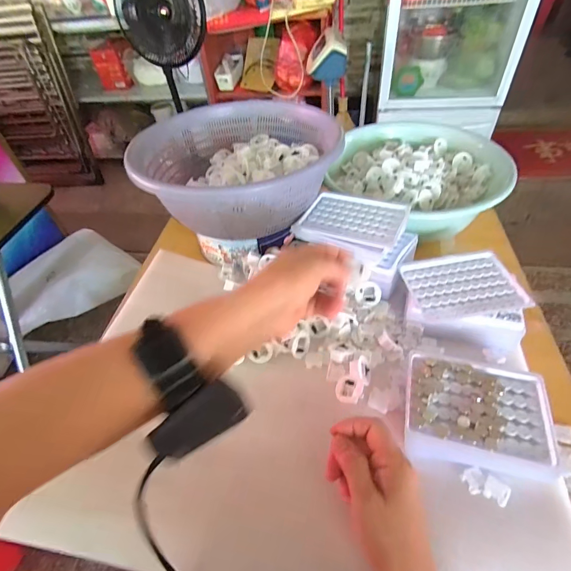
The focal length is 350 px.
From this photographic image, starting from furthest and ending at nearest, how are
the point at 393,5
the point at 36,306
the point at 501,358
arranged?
the point at 393,5
the point at 36,306
the point at 501,358

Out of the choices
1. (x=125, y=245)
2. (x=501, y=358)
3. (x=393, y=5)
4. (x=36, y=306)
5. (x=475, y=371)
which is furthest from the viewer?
(x=125, y=245)

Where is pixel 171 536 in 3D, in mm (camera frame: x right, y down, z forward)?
(-103, 227, 312)

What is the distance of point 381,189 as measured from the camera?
549mm

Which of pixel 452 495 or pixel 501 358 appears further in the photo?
pixel 501 358

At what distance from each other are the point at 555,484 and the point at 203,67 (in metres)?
2.01

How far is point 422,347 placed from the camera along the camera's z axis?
42.8cm

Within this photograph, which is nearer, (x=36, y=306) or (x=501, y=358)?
(x=501, y=358)

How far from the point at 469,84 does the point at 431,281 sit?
180.3cm

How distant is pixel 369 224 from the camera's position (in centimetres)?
45.0

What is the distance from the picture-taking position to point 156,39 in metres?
1.22

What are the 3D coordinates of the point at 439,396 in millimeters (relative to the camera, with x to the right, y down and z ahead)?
(155, 112, 349)

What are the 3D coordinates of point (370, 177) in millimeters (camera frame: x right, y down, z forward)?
(141, -181, 578)

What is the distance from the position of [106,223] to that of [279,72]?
4.267 ft

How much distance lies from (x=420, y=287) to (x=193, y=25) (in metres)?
1.36

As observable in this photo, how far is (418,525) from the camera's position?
0.26 m

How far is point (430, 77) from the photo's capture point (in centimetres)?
174.7

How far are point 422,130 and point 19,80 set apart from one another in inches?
89.38

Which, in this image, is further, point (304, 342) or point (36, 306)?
point (36, 306)

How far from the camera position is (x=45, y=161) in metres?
2.17

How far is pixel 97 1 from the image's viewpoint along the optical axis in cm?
186.3

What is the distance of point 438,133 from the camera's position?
64.5 centimetres

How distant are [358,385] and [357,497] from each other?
0.12 m
